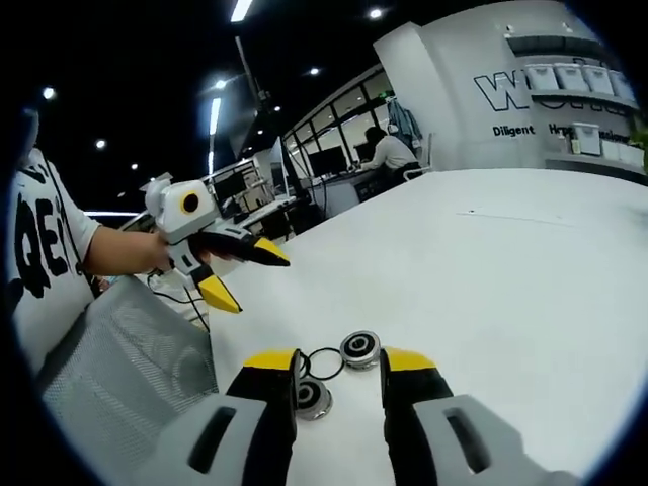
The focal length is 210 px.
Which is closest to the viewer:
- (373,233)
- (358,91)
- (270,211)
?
(373,233)

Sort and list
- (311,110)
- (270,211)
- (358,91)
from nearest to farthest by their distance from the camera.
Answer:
(270,211), (358,91), (311,110)

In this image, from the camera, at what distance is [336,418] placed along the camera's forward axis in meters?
0.142

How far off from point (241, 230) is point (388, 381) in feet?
0.801

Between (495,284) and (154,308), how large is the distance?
500 millimetres

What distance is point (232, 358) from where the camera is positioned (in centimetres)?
25.1

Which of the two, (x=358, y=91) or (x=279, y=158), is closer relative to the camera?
(x=279, y=158)

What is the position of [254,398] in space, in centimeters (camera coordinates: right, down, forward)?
(-3.0, 5.6, 6.2)

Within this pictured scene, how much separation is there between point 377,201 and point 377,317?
597 millimetres

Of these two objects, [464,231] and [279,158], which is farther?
[279,158]

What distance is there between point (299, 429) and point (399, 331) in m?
0.146

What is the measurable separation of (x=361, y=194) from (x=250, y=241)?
2039mm

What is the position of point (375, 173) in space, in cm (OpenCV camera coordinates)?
(42.7, -76.9, 207.6)

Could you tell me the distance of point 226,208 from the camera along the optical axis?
327.3cm

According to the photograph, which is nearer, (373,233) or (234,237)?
(234,237)

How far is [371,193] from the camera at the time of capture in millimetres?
2183

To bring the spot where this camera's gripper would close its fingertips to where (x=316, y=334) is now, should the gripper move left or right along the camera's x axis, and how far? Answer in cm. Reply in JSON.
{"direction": "left", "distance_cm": 2.5}

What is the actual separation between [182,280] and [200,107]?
11.813 ft

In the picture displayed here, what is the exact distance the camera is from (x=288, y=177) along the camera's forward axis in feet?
2.648

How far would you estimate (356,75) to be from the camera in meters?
2.629

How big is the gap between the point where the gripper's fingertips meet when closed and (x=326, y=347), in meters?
0.116

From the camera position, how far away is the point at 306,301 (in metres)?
0.336

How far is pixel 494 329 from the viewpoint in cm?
15.9

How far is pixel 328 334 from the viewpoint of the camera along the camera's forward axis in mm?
249

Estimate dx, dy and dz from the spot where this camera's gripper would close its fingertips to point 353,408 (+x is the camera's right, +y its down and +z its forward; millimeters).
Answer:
(14, 76, 22)

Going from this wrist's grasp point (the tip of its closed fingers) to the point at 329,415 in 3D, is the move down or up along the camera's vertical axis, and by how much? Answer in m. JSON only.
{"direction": "down", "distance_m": 0.085}

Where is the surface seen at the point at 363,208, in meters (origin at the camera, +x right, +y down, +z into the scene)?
(0.110, -0.146, 0.757)
